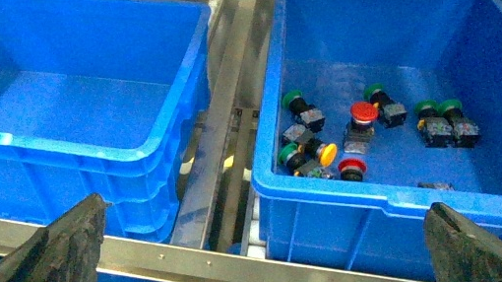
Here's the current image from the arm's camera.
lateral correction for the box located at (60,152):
Left
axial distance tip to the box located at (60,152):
23.6 cm
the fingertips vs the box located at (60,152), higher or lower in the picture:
Lower
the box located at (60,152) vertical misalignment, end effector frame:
Down: 14.5 cm
